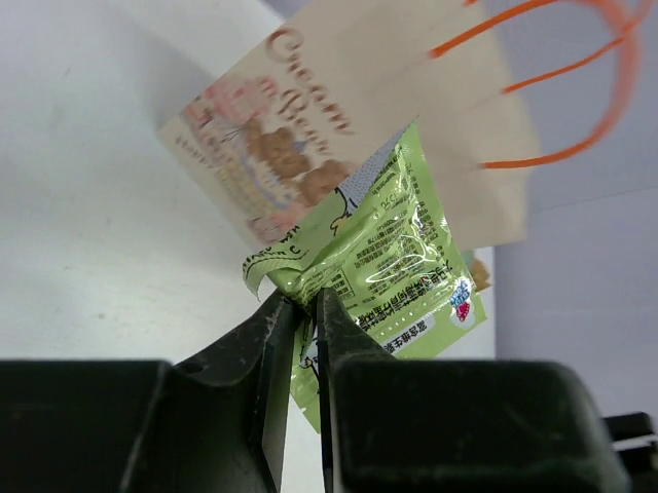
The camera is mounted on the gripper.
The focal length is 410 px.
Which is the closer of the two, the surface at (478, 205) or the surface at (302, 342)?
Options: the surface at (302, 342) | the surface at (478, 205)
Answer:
the surface at (302, 342)
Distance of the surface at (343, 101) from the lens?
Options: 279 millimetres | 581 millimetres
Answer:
279 millimetres
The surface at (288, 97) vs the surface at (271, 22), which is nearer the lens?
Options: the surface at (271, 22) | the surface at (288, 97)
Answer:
the surface at (288, 97)
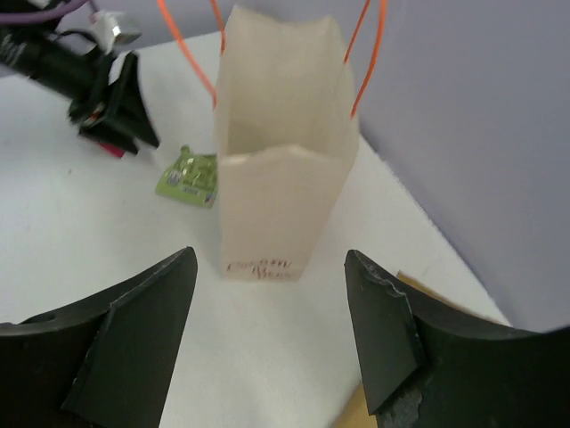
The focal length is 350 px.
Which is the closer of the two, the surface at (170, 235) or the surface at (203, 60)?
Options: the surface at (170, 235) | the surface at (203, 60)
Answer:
the surface at (170, 235)
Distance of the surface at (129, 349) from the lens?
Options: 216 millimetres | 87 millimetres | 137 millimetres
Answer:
87 millimetres
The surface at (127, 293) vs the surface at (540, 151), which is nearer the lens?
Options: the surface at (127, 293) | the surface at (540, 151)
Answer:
the surface at (127, 293)
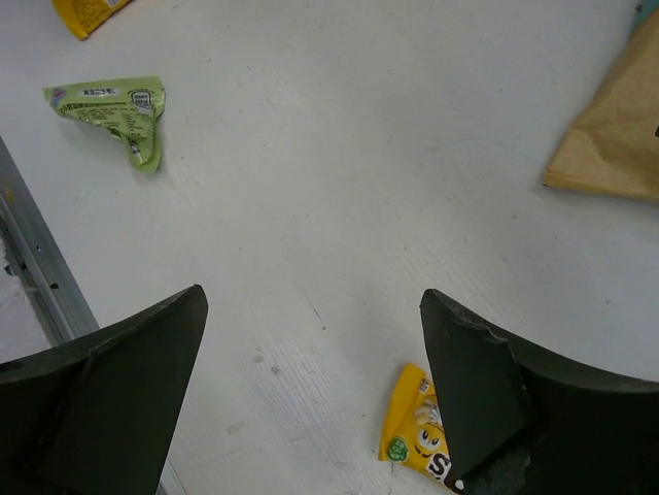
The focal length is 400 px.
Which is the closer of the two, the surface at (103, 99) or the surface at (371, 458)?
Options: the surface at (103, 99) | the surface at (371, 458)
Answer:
the surface at (371, 458)
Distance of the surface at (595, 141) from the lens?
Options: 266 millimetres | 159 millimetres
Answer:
266 millimetres
